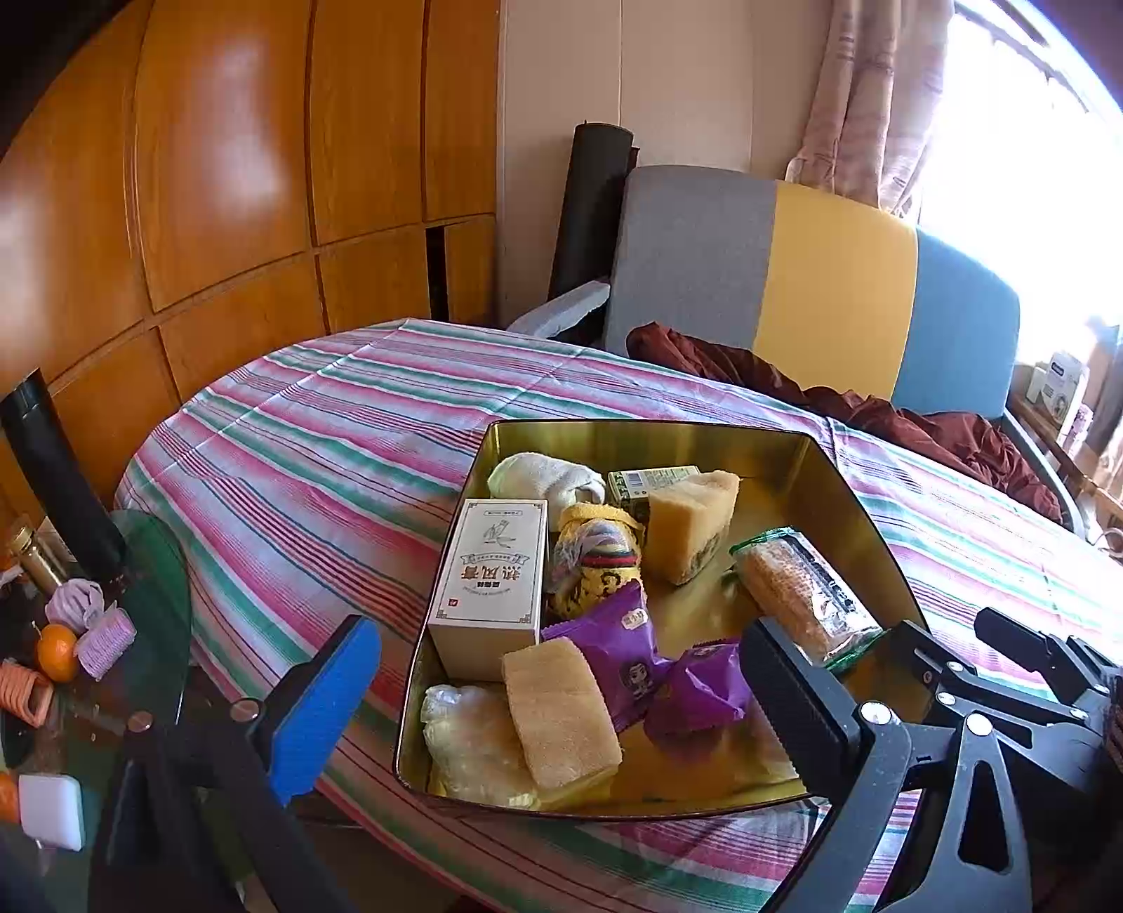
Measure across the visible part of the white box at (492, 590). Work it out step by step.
Physical span ≈ 5.3 cm
Edges: (433, 587), (541, 593)
Span in the image = sqrt((541 - 433)^2 + (593 - 587)^2) = 108 px
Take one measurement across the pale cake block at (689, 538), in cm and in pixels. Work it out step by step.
Physical span ≈ 7.1 cm
Edges: (686, 582), (695, 474)
Span in the image = sqrt((695 - 686)^2 + (582 - 474)^2) = 108 px
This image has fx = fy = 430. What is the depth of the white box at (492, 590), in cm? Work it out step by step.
Depth = focal length * physical span / span in the image = 430 * 5.3 / 108 = 21.1 cm
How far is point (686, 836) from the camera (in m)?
0.147
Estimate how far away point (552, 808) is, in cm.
15.1
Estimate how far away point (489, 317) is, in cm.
138.2
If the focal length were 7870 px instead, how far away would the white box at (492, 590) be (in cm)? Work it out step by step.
Depth = focal length * physical span / span in the image = 7870 * 5.3 / 108 = 386.2 cm
